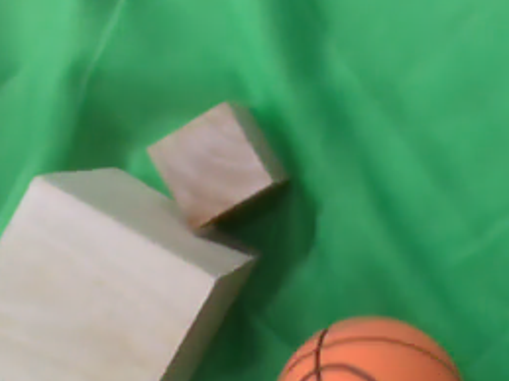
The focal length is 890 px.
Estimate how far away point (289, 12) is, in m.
0.299
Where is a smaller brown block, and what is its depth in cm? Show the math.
Pixel: (219, 163)
Edges: (191, 122), (242, 204)
Apparent span = √((242 - 191)² + (204 - 122)²) = 97 px
True span ≈ 3.1 cm
Depth = focal length × true span / apparent span = 890 × 3.1 / 97 = 28.4 cm
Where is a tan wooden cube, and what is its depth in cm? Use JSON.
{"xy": [101, 297], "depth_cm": 25.1}
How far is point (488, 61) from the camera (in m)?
0.293
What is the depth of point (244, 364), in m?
0.303
